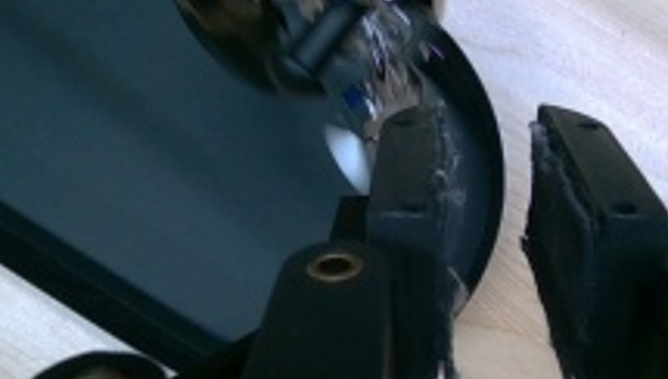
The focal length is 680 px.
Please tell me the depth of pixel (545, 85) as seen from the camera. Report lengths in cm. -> 26.8
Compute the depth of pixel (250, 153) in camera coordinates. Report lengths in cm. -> 27.2
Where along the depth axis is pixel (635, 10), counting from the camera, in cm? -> 26.5
